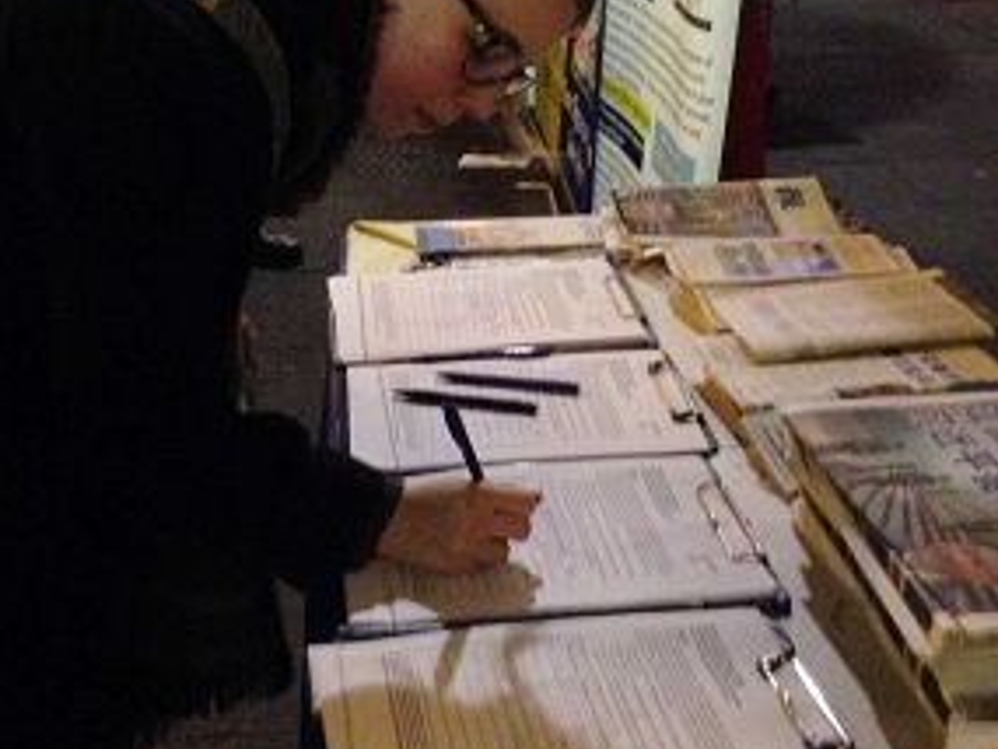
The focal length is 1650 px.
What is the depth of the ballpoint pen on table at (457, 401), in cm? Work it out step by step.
Edge pixels: (394, 394), (538, 409)
Physical size ≈ 16.4 cm
Apparent size = √((538 - 394)² + (409 - 394)²) = 145 px
Distance from the camera = focal length × physical size / apparent size = 1650 × 16.4 / 145 = 186.6 cm
